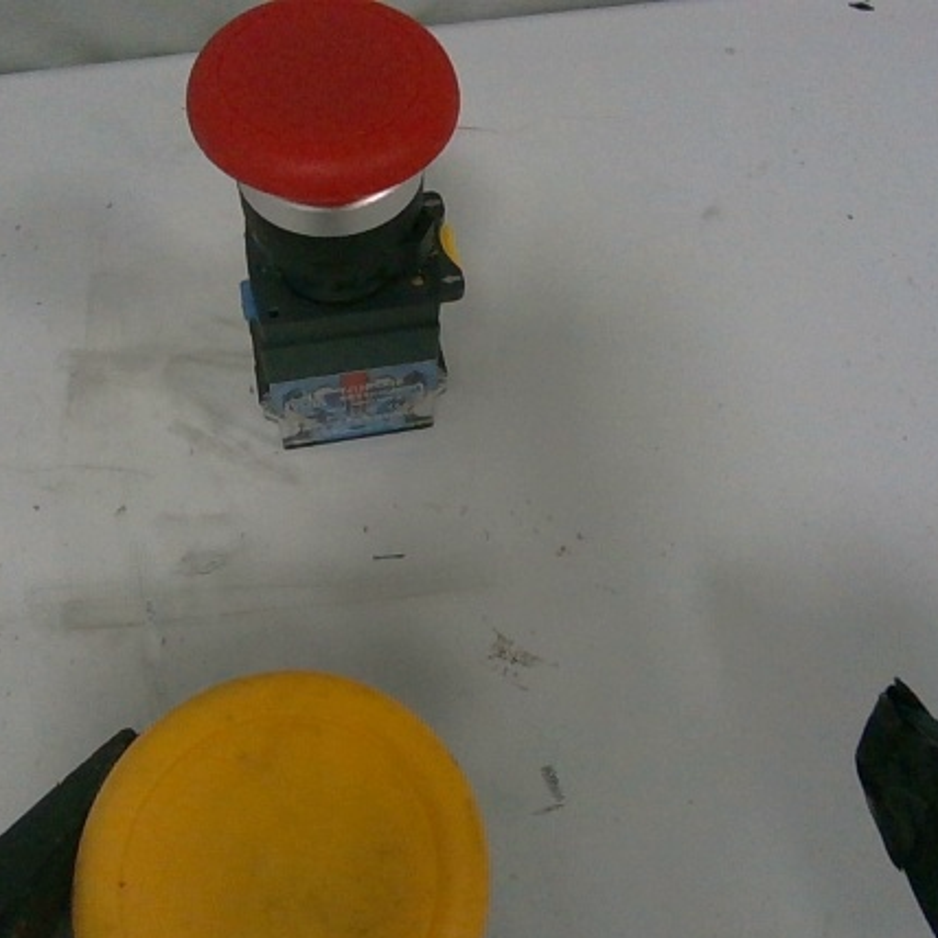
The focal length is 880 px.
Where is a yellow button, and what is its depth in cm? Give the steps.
Pixel: (281, 862)
Opposite edges: (77, 861), (487, 861)
Size in the image = 487 - 77 = 410 px
Real size ~ 3.6 cm
Distance = focal length * real size / size in the image = 880 * 3.6 / 410 = 7.7 cm
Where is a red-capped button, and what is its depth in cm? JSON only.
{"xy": [325, 99], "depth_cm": 12.1}
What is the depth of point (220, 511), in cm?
17.8
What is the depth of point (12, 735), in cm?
16.0
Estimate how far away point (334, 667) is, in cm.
16.5
